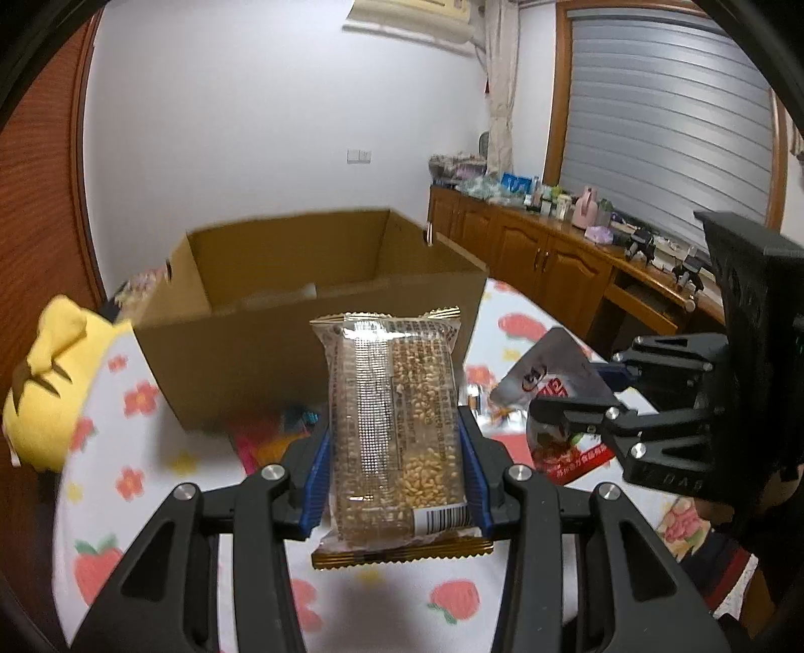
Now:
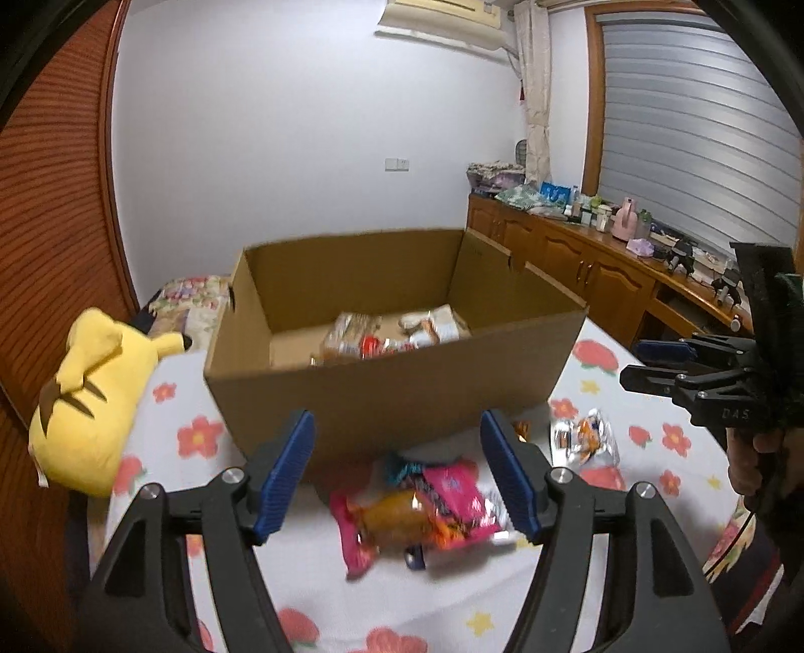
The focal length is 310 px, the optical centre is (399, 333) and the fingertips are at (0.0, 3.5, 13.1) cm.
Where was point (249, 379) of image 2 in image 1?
[170, 327]
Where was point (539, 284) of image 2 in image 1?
[448, 253]
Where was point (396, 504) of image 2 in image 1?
[284, 446]
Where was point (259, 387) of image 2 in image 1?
[179, 334]
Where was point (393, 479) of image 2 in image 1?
[291, 427]
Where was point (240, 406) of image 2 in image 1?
[163, 355]
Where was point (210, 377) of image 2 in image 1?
[137, 329]
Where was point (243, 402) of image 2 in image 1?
[166, 351]
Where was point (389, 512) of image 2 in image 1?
[276, 452]
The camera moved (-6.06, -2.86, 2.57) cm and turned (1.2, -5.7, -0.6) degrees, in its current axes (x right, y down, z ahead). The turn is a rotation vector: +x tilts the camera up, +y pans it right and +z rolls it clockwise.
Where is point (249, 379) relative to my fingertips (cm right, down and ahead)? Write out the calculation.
Match in image 1: (170, 327)
Lens distortion: too large to triangulate
Depth by eye: about 15.6 cm
Right of the camera: about -8.3 cm
Down from the camera: about 2.6 cm
From the fingertips = (right, down, depth) - fingertips = (-8.3, 2.6, 15.6) - (0.0, 3.5, 13.1) = (-8.3, -0.9, 2.5) cm
Between the fingers? no
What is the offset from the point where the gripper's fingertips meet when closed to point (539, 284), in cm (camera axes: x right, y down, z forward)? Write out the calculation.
Match in image 1: (448, 253)
Lens distortion: too large to triangulate
Depth by eye: about 29.9 cm
Right of the camera: about 14.7 cm
Down from the camera: about -5.1 cm
From the fingertips = (right, down, depth) - fingertips = (14.7, -5.1, 29.9) - (0.0, 3.5, 13.1) = (14.7, -8.6, 16.8) cm
Between the fingers? no
